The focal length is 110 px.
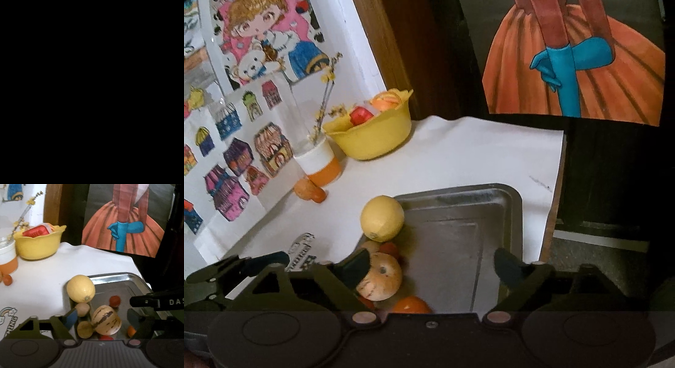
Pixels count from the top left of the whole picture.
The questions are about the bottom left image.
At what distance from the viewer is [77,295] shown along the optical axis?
7.93 inches

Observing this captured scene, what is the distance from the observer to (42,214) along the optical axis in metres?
0.431

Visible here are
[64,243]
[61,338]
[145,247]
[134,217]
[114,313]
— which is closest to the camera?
[61,338]

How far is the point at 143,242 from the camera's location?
28.78 inches

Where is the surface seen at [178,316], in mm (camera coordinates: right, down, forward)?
(631, 289, 586)

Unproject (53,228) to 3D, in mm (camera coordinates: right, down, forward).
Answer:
(-161, -192, 402)

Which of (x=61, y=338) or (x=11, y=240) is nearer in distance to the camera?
(x=61, y=338)

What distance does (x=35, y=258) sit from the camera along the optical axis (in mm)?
345

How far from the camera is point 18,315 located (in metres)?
0.178

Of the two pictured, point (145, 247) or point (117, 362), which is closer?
point (117, 362)

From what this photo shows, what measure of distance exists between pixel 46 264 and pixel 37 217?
28.6 cm

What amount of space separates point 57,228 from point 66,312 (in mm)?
364

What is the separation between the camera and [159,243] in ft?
2.402

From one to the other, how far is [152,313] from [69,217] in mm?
688

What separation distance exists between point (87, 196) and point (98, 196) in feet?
0.227

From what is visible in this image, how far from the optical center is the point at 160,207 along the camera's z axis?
22.24 inches

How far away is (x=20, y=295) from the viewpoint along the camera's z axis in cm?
22.3
